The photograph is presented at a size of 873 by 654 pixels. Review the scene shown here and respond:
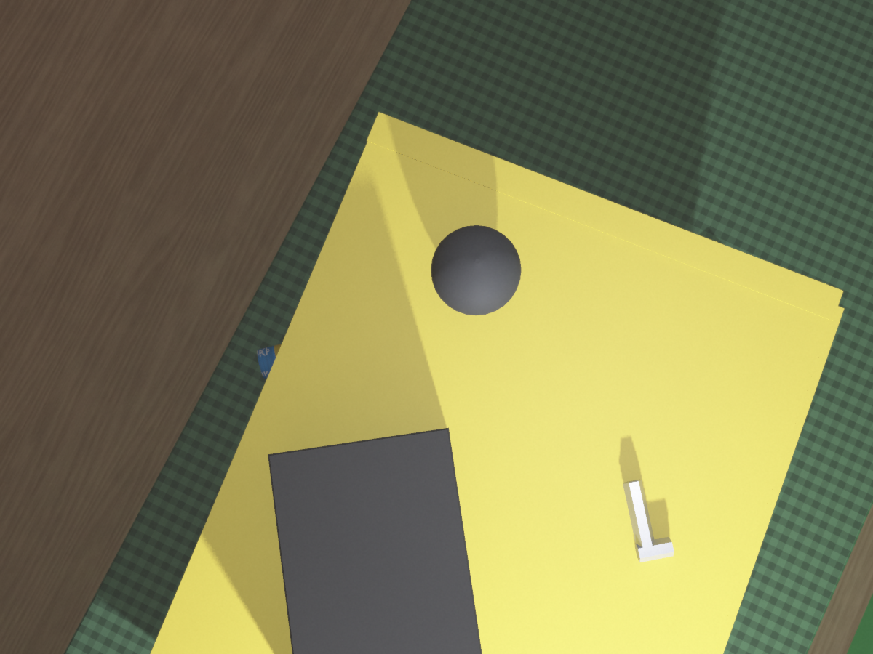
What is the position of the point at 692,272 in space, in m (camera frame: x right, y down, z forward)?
(0.131, -0.028, 0.544)

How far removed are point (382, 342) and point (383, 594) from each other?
12.6 cm

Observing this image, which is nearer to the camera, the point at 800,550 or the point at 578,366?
the point at 578,366

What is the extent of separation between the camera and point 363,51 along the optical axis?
1.609 metres

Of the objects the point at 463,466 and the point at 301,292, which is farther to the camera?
the point at 301,292

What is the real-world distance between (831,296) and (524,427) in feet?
0.559

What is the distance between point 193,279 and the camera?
1560mm

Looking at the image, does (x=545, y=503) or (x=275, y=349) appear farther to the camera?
(x=275, y=349)

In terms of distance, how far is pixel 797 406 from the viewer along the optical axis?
53.4 centimetres

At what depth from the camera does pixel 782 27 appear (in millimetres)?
978

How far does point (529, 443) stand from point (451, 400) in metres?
0.045

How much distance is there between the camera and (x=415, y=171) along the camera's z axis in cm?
55.2

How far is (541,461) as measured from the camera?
531 mm

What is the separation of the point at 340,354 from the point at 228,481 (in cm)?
8.4

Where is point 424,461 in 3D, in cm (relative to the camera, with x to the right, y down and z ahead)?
(-0.6, 6.3, 49.4)

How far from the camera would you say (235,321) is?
1.551 meters

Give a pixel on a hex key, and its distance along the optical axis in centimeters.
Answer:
(644, 526), 51.8 centimeters

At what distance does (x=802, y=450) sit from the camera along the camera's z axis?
3.031 feet
